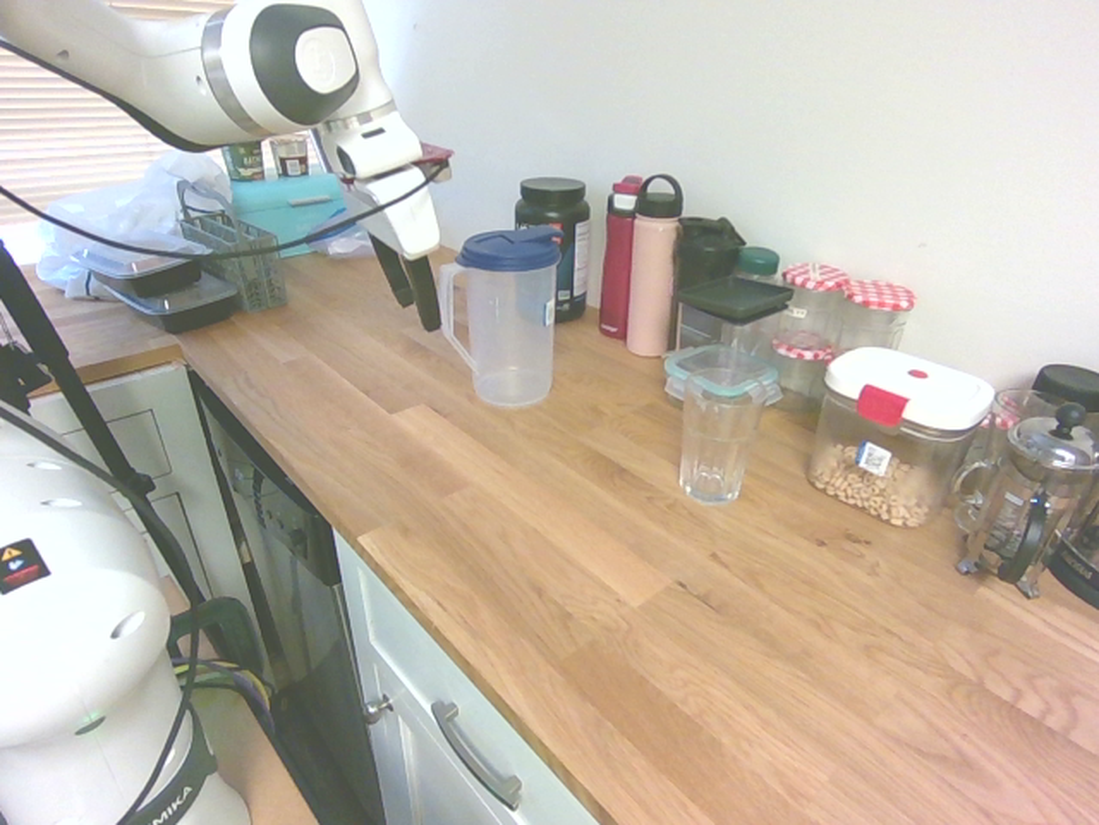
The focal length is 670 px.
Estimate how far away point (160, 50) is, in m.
0.52
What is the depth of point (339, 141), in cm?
60.5
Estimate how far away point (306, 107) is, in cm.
52.0
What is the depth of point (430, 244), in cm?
63.0
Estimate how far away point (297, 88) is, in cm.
50.7
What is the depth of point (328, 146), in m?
0.61
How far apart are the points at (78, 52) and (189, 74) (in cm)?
7.3
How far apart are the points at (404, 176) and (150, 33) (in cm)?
21.3
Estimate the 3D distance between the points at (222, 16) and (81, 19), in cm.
9.2
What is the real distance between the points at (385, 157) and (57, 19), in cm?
23.5
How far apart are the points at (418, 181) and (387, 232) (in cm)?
6.6
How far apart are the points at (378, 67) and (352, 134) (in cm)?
6.8
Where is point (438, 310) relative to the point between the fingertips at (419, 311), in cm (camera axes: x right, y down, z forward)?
2.9, 0.5, -4.4
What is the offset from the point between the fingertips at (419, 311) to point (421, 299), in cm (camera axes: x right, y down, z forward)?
1.4, -0.3, -6.3
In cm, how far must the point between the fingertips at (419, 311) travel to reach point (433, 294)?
6.4
